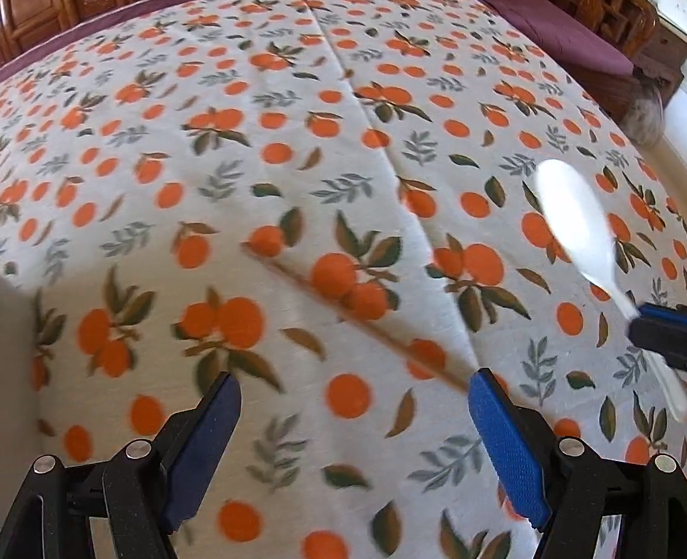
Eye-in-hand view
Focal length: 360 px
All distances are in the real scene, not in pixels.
The Euclidean distance from the spot at pixel (x=123, y=340) to the spot at pixel (x=90, y=60) measures 41.2 cm.
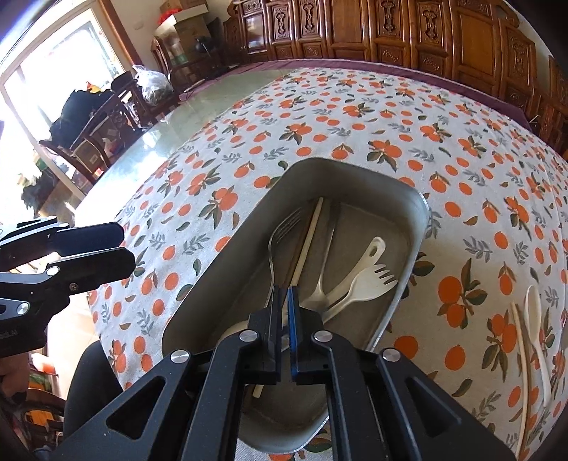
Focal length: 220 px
The Euclidean distance from the spot at pixel (x=329, y=381) to the spot at pixel (x=398, y=400) measures 2.7 cm.
